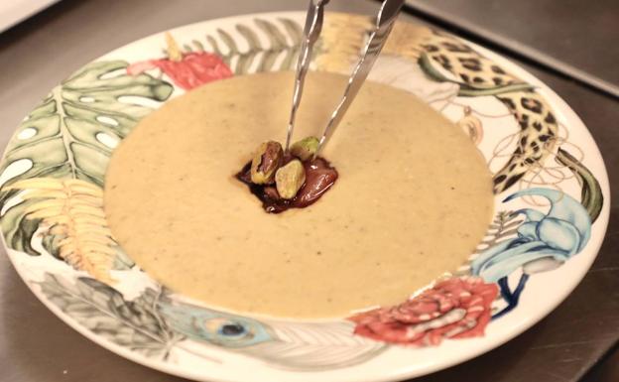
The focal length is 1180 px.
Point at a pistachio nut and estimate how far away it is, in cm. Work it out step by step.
Location: (266, 162)
Endpoints: (257, 184), (275, 142)
Size in the image = √((275 − 257)² + (184 − 142)²) = 46 px
Actual size ≈ 1.8 cm
Depth = focal length × actual size / size in the image = 1180 × 1.8 / 46 = 46.2 cm
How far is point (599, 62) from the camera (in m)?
0.602
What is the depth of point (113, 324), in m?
0.398
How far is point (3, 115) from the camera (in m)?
0.550
